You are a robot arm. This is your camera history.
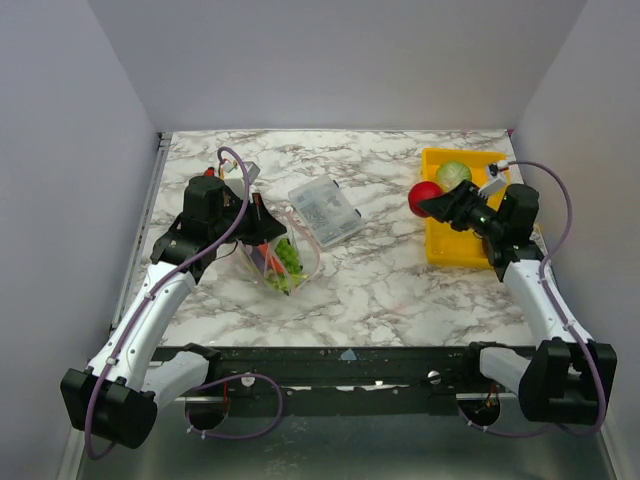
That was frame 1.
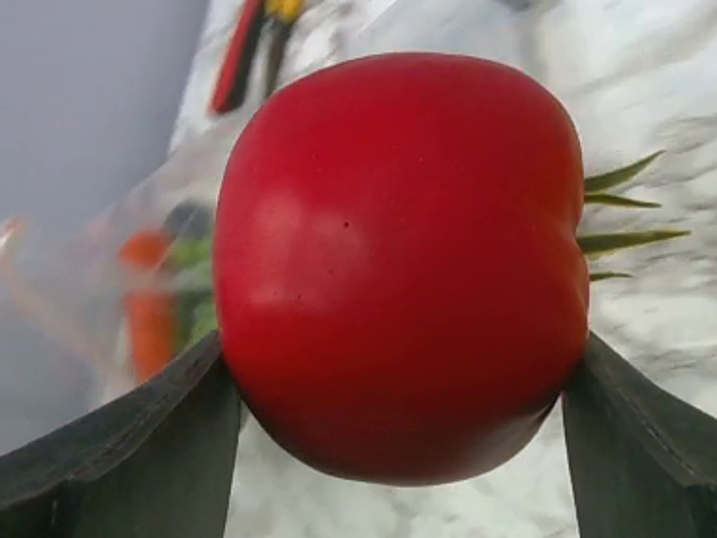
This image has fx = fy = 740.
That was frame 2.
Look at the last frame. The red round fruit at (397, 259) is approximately 6.2 cm in width.
